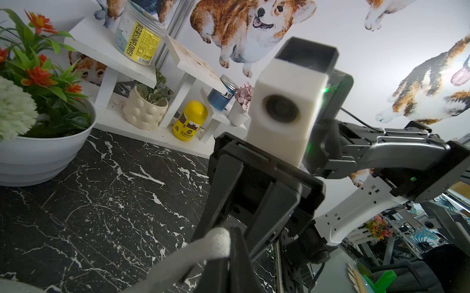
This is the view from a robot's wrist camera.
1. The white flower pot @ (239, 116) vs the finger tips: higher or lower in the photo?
In the photo, the white flower pot @ (239, 116) appears higher than the finger tips.
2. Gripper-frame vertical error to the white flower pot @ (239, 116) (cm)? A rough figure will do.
The up/down move of the end effector in its own frame that lines it up with the white flower pot @ (239, 116) is 7 cm down.
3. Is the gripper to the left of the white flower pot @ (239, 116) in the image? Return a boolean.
true
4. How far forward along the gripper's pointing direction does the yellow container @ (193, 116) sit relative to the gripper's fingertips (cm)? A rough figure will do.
Counting only the direction the gripper points, the yellow container @ (193, 116) is ahead of the jaw tips by 41 cm.
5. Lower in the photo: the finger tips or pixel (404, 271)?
In the photo, pixel (404, 271) appears lower than the finger tips.
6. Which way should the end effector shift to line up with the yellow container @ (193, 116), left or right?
To reach the yellow container @ (193, 116), the hand has to go left.
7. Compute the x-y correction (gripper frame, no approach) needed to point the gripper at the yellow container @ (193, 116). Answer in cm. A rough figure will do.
In the gripper's frame, pointing the fingers straight at the yellow container @ (193, 116) calls for a shift of 11 cm left and 7 cm down.
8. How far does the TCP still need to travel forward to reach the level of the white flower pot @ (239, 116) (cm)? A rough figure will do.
The gripper's remaining advance to be level with the white flower pot @ (239, 116) is 42 cm.
